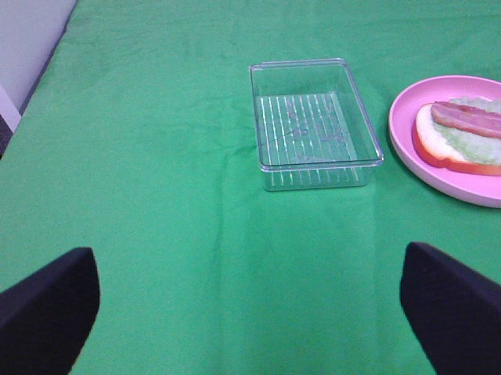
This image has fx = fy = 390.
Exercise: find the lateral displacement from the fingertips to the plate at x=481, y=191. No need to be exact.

right by 26 centimetres

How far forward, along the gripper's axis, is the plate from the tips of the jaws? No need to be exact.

29 centimetres

